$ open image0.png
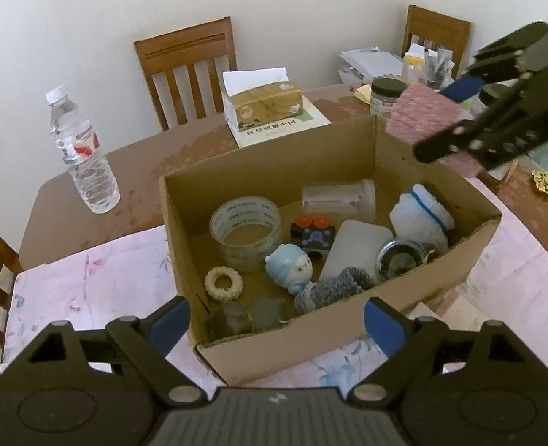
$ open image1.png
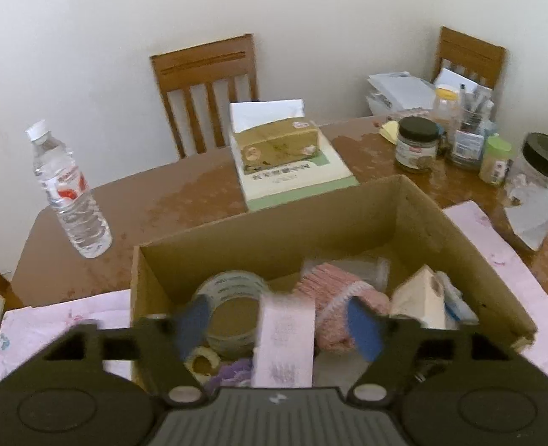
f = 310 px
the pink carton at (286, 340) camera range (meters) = 0.222
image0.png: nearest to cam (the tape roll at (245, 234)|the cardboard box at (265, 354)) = cardboard box
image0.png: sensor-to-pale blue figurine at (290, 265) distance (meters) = 0.310
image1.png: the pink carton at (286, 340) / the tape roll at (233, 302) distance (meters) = 0.137
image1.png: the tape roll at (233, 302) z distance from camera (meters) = 0.347
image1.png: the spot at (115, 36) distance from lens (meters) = 0.899
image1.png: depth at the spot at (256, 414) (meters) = 0.054
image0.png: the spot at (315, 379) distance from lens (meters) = 0.265
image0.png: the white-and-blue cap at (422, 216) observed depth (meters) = 0.313
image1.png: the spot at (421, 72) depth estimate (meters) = 1.283
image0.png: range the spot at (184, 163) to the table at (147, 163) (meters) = 0.084
